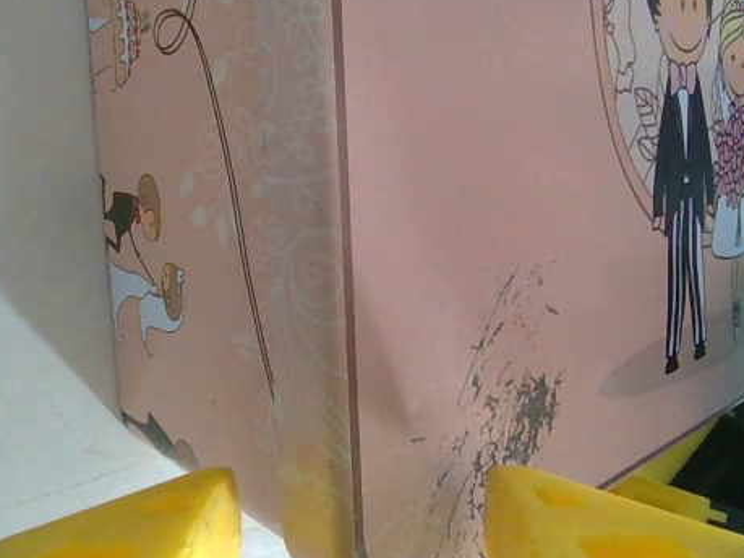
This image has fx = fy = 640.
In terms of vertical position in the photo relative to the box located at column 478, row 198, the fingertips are further down.
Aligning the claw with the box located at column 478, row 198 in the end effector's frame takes 2 centimetres to the right and 4 centimetres up.
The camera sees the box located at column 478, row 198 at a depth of 9 centimetres.
